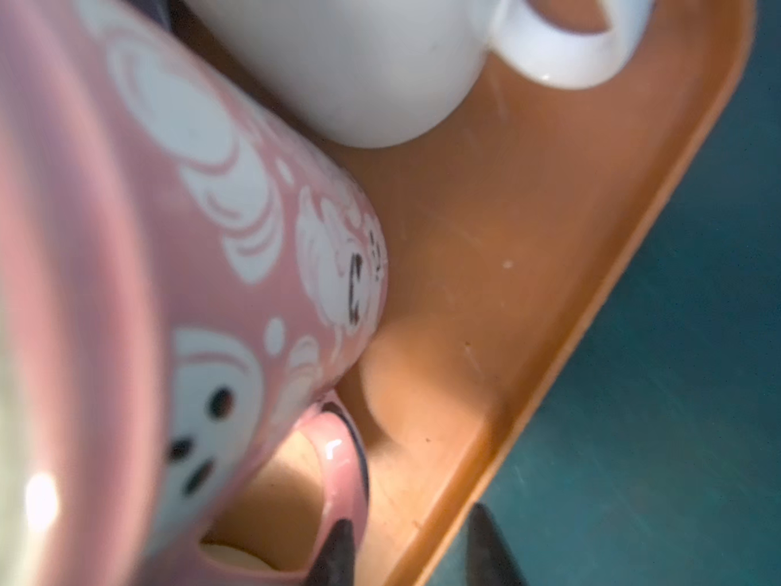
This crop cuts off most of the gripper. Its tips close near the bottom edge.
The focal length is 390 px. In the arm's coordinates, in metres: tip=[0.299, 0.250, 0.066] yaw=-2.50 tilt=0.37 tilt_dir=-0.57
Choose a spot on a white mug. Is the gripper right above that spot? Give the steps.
White mug: pixel (369, 68)
Where the gripper would land: (413, 447)
Gap right in the image: about -0.007 m
Gap up in the image: about 0.105 m
Image right, in the arm's axes = (cos(yaw), sin(yaw)) = (cos(-2.50), sin(-2.50)) = (-0.801, -0.598)
Image up, in the arm's axes = (-sin(yaw), cos(yaw)) = (0.598, -0.801)
Move = gap right * image right + gap up * image up = -0.007 * (-0.801, -0.598) + 0.105 * (0.598, -0.801) = (0.068, -0.080) m
Target = tip + move = (0.299, 0.250) + (0.068, -0.080) = (0.367, 0.170) m
Length of the move = sqrt(0.068^2 + (-0.080)^2) = 0.105 m
Lined up (within 0.02 m)? 0.105 >= 0.02, so no
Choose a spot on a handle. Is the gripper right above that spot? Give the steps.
Handle: pixel (560, 58)
Where the gripper would land: (413, 447)
Gap right in the image: about 0.043 m
Gap up in the image: about 0.119 m
Image right, in the arm's axes = (cos(yaw), sin(yaw)) = (cos(-2.50), sin(-2.50)) = (-0.801, -0.598)
Image up, in the arm's axes = (-sin(yaw), cos(yaw)) = (0.598, -0.801)
Move = gap right * image right + gap up * image up = 0.043 * (-0.801, -0.598) + 0.119 * (0.598, -0.801) = (0.037, -0.121) m
Target = tip + move = (0.299, 0.250) + (0.037, -0.121) = (0.336, 0.129) m
Length of the move = sqrt(0.037^2 + (-0.121)^2) = 0.127 m
Lined up (within 0.02 m)? 0.127 >= 0.02, so no
